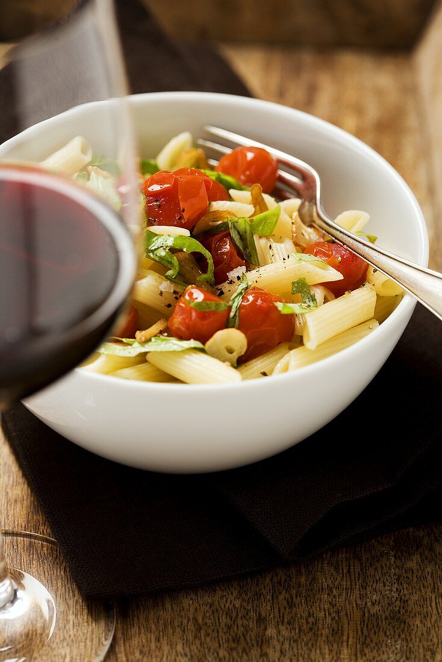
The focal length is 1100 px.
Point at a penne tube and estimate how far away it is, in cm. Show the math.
Pixel: (285, 275)
Edges: (218, 287), (335, 269)
Apparent size = sqrt((335 - 218)^2 + (287 - 269)^2) = 118 px
Physical size ≈ 4.7 cm
Depth = focal length * physical size / apparent size = 1100 * 4.7 / 118 = 43.8 cm
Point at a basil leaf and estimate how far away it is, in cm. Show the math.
Pixel: (149, 346)
Edges: (97, 350), (200, 343)
Apparent size = sqrt((200 - 97)^2 + (350 - 343)^2) = 103 px
Physical size ≈ 3.8 cm
Depth = focal length * physical size / apparent size = 1100 * 3.8 / 103 = 40.6 cm
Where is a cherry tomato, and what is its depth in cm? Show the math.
Pixel: (263, 322)
Edges: (258, 287), (268, 351)
Apparent size = sqrt((268 - 258)^2 + (351 - 287)^2) = 65 px
Physical size ≈ 2.4 cm
Depth = focal length * physical size / apparent size = 1100 * 2.4 / 65 = 40.6 cm
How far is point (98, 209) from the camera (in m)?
0.343
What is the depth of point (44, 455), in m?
0.428
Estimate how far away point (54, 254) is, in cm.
33.2
